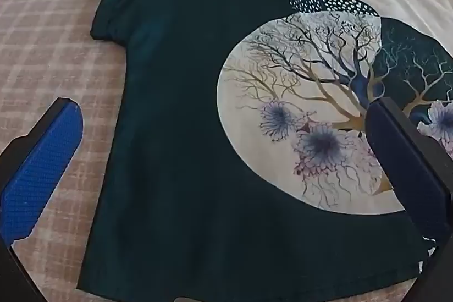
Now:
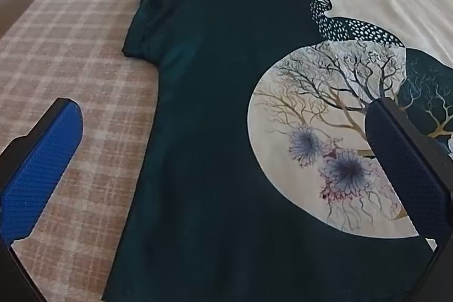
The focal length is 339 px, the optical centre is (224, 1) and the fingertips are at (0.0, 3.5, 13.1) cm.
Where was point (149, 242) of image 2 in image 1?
[121, 226]
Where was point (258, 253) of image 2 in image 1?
[232, 234]
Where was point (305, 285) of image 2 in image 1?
[284, 267]
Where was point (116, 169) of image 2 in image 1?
[86, 154]
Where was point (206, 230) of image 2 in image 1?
[178, 211]
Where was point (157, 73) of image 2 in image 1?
[125, 54]
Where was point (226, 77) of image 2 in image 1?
[195, 54]
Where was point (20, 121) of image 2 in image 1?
out of view
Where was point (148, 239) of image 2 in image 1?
[120, 223]
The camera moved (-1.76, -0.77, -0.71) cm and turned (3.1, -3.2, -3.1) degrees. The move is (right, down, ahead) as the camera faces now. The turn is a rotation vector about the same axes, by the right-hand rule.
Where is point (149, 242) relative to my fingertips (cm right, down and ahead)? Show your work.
In image 1: (121, 226)
Lens distortion: too large to triangulate
Depth by eye: about 20.0 cm
Right of the camera: about -5.5 cm
Down from the camera: about 17.8 cm
From the fingertips = (right, down, depth) - fingertips = (-5.5, 17.8, 20.0) - (0.0, 3.5, 13.1) = (-5.5, 14.3, 6.9) cm
Would the fingertips close on that exact spot? no
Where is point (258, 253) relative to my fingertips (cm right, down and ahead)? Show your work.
In image 1: (232, 234)
Lens distortion: too large to triangulate
Depth by eye: about 19.4 cm
Right of the camera: about 2.5 cm
Down from the camera: about 18.2 cm
From the fingertips = (right, down, depth) - fingertips = (2.5, 18.2, 19.4) - (0.0, 3.5, 13.1) = (2.5, 14.7, 6.3) cm
Would the fingertips close on that exact spot? no
